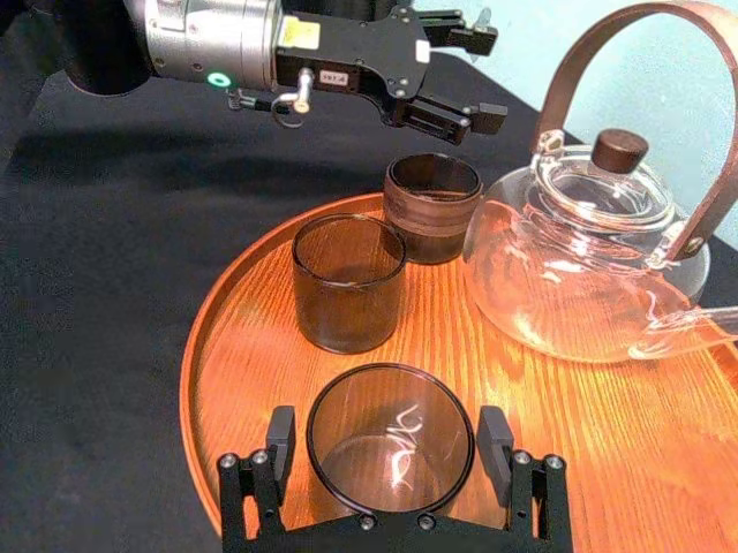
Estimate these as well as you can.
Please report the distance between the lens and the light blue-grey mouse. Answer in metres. The camera can't see the light blue-grey mouse from here.
Does this frame include the banded dark cup? True or false? true
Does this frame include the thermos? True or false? false
Point to the round wooden tray, then give the depth in metres. x=232, y=347, 0.277 m
